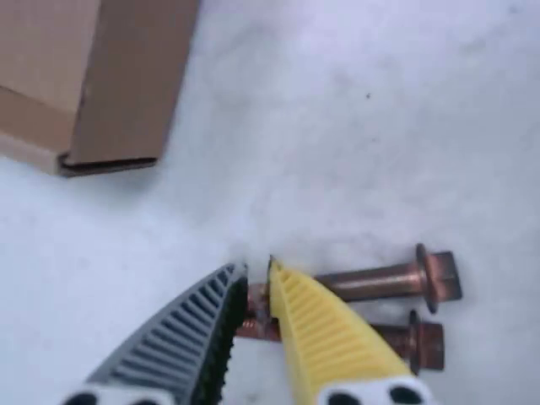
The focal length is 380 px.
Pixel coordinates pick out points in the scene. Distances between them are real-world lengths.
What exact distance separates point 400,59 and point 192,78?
2.69 inches

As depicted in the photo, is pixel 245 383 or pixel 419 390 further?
pixel 245 383

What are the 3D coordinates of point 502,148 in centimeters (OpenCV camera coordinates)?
(6.5, -1.6, 10.8)

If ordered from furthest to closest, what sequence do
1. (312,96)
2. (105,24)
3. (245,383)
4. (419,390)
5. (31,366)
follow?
(31,366) > (245,383) > (312,96) > (105,24) > (419,390)

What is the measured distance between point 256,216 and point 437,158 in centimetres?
6.2

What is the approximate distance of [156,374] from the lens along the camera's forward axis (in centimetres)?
8.2

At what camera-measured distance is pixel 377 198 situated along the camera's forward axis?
0.397ft

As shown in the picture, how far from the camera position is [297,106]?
0.123 meters

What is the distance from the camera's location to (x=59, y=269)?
0.578ft

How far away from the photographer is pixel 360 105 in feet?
0.383

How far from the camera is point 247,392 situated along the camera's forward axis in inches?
6.03

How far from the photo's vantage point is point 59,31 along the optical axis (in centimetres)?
14.2

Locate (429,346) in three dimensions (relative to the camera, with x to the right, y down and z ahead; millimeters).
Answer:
(48, 43, 116)

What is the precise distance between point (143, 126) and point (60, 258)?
0.090 meters

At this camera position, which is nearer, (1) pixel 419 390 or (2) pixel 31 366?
(1) pixel 419 390

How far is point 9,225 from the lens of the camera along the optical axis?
18.2 cm

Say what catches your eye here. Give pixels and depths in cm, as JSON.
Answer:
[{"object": "bolt", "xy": [405, 339], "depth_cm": 11.8}, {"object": "tabletop", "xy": [355, 127], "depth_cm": 11.8}]

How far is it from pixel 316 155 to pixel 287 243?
0.033 metres
